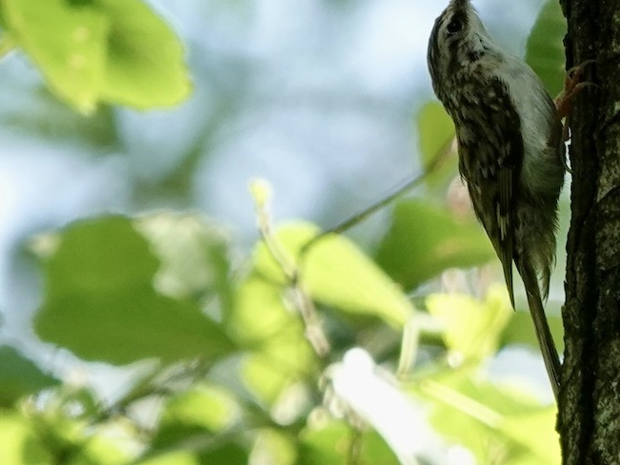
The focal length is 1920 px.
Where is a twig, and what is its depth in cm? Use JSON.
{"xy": [292, 282], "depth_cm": 58.4}
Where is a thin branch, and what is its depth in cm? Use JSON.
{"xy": [383, 199], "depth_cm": 61.2}
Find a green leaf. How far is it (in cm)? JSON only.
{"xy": [81, 31], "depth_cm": 54.6}
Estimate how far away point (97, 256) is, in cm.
59.1
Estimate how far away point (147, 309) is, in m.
0.544
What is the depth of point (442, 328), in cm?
58.8
